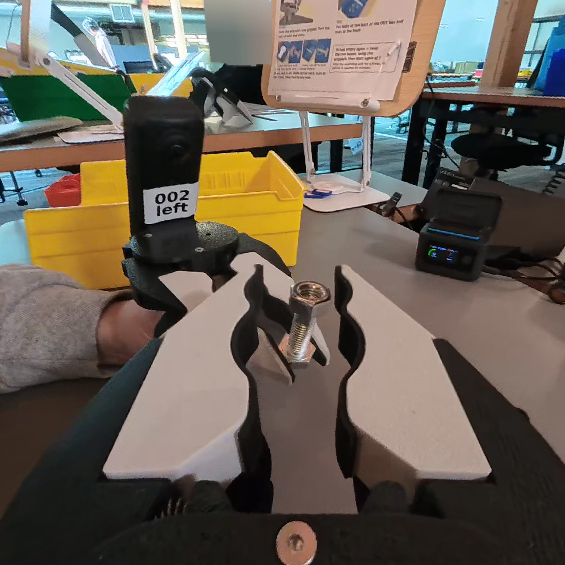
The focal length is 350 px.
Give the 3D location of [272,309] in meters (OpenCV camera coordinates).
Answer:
(-0.005, 0.016, 0.198)

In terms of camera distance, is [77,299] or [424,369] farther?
[77,299]

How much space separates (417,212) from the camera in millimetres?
655

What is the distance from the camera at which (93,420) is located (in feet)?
0.242

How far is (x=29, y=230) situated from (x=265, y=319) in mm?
291

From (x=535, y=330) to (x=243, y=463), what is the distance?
0.357 metres

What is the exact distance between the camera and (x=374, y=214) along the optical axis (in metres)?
0.611

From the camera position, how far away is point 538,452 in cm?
6.2

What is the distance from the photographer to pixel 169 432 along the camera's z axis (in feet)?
0.230

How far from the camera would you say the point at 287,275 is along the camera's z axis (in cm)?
21.7

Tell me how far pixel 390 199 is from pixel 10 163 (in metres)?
0.632

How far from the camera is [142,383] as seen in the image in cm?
8.3

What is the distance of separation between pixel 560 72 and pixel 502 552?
6.562ft

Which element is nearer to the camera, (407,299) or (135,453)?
(135,453)

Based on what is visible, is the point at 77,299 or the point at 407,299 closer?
the point at 77,299

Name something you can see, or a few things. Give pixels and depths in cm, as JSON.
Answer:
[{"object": "nut", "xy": [309, 294], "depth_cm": 14.8}, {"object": "stand", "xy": [353, 15], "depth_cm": 58.4}, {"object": "black label printer", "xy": [453, 238], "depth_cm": 39.5}, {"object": "bolt", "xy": [300, 329], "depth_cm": 15.5}]

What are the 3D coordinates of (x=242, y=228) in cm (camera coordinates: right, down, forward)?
(-4.3, -5.9, 40.9)

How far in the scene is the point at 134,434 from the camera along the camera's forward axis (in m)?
0.070
